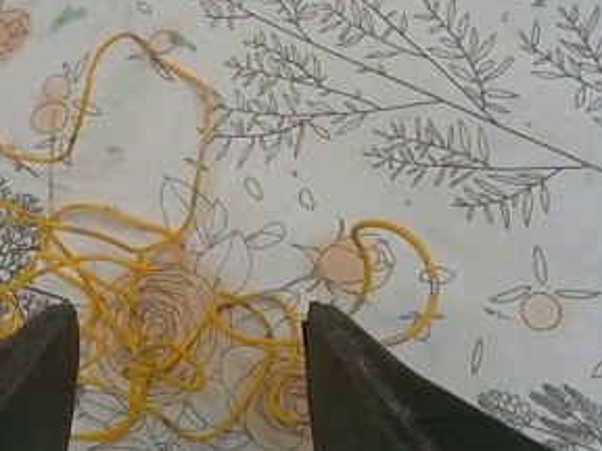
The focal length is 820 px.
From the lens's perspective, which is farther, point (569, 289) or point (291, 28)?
point (291, 28)

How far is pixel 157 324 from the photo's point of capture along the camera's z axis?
0.728ft

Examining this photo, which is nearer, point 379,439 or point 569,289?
point 379,439

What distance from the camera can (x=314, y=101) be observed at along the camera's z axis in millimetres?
232

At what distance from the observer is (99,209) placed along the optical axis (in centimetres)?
23.2

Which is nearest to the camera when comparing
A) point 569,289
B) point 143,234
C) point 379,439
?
point 379,439

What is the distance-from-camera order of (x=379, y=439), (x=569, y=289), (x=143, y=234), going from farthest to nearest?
1. (x=143, y=234)
2. (x=569, y=289)
3. (x=379, y=439)

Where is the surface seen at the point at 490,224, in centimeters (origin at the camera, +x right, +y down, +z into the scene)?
(4.7, 0.0, 21.3)

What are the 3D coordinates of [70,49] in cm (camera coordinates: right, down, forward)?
(-7.3, -5.6, 25.3)

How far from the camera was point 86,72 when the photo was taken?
25.0cm

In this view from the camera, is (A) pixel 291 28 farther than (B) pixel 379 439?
Yes

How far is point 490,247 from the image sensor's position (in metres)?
0.211

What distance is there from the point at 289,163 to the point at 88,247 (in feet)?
0.205

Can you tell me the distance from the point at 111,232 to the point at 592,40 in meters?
0.139

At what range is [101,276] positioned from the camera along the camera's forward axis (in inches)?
9.02

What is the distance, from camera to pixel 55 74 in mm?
252

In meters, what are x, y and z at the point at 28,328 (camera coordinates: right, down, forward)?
(-0.042, 0.016, 0.122)

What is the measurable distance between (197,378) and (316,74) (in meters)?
0.091

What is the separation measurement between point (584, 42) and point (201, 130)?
10.4 cm

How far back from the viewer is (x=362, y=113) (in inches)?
8.98

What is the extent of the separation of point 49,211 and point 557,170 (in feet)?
0.462

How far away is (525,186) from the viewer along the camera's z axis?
0.703ft
